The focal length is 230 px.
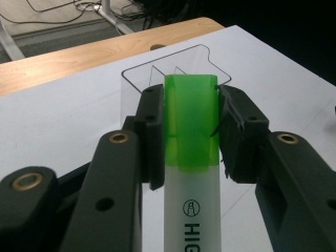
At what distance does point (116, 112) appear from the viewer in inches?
12.92

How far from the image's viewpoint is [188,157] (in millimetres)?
104

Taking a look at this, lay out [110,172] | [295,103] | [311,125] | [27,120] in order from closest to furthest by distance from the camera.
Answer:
[110,172] < [27,120] < [311,125] < [295,103]

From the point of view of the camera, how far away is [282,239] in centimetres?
6.5

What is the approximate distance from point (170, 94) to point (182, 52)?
190 millimetres

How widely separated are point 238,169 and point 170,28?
0.551 meters

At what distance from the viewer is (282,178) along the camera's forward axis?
6.6 centimetres

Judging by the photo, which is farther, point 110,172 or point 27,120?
point 27,120

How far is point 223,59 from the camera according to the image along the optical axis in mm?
481

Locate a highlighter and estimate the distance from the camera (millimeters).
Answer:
(191, 153), 104 millimeters

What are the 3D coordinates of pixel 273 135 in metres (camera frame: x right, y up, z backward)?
(0.037, -0.004, -0.078)

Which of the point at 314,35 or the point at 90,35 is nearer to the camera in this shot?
the point at 314,35

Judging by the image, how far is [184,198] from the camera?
0.103 m

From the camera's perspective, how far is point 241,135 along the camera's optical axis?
83 mm

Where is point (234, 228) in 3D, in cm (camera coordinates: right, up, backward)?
(7.3, -11.2, -24.5)

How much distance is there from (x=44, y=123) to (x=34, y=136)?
23 mm

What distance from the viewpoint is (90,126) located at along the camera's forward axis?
11.92 inches

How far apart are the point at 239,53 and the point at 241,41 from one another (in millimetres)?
65
